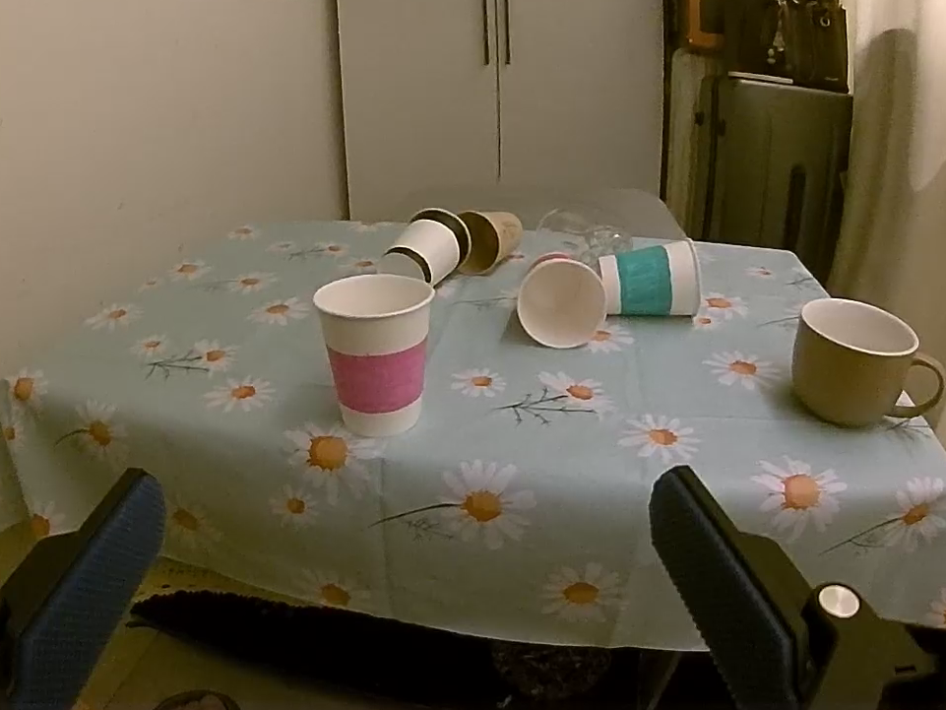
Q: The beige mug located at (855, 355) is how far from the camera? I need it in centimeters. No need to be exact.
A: 32 centimetres.
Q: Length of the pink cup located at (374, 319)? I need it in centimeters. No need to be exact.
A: 11 centimetres.
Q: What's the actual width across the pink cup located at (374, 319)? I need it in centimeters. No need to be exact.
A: 6 centimetres.
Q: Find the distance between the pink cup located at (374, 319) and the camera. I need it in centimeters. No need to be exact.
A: 35 centimetres.
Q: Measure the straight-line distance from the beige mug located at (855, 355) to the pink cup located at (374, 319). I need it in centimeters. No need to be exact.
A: 32 centimetres.
